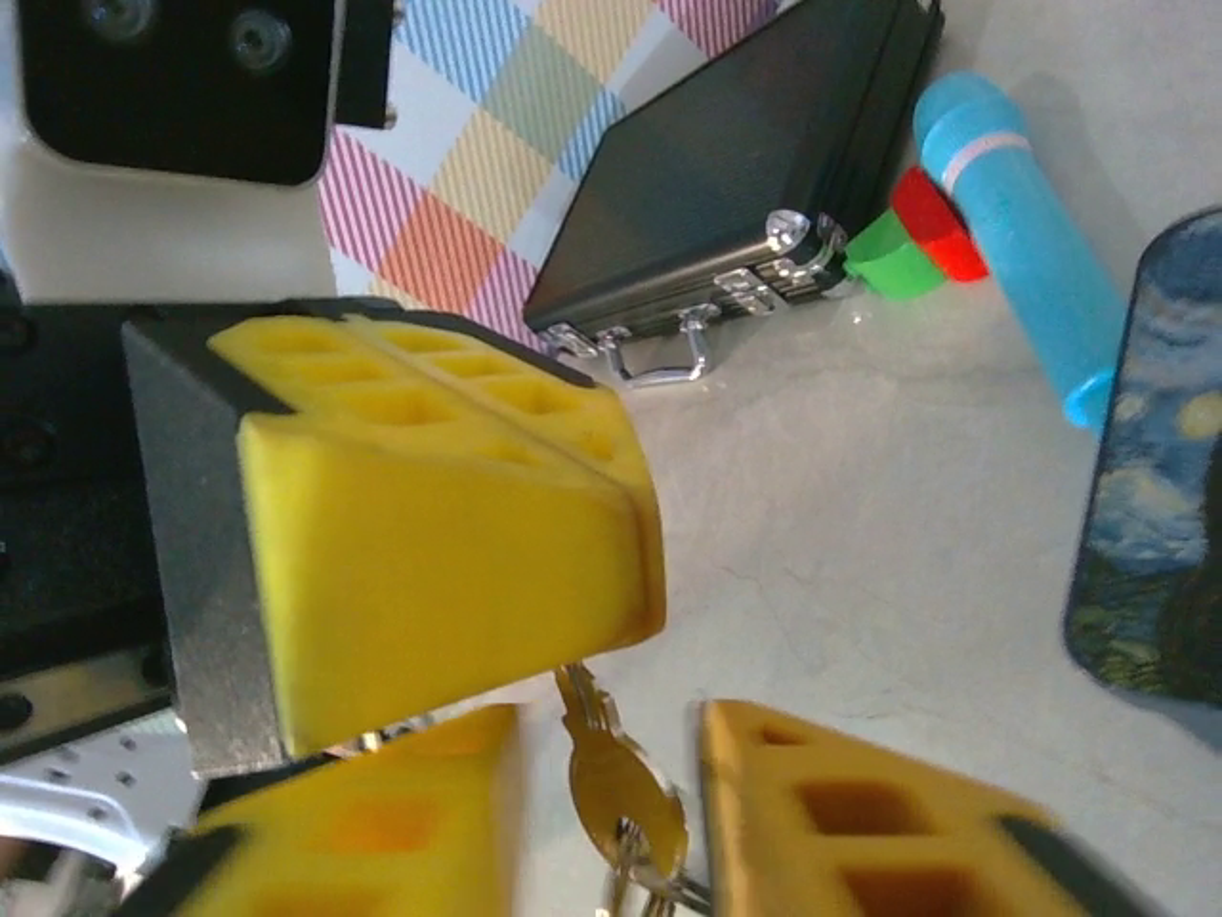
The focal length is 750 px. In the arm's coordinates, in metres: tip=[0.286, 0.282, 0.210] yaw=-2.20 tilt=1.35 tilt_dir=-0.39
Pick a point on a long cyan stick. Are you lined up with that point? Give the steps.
Long cyan stick: pixel (1012, 220)
Going straight down, the gripper lands at: (614, 744)
Offset right in the picture ≈ 0.073 m
Offset up in the picture ≈ 0.236 m
Picture right, in the arm's axes = (cos(yaw), sin(yaw)) = (cos(-2.20), sin(-2.20)) = (-0.589, -0.808)
Picture up, in the arm's axes = (-sin(yaw), cos(yaw)) = (0.808, -0.589)
Move = offset right · picture right + offset up · picture up = 0.073 · (-0.589, -0.808) + 0.236 · (0.808, -0.589) = (0.148, -0.198) m
Target = tip + move = (0.286, 0.282) + (0.148, -0.198) = (0.434, 0.084) m
Length of the move = √(0.148² + (-0.198)²) = 0.247 m
Lined up (within 0.02 m)? 0.247 ≥ 0.02, so no
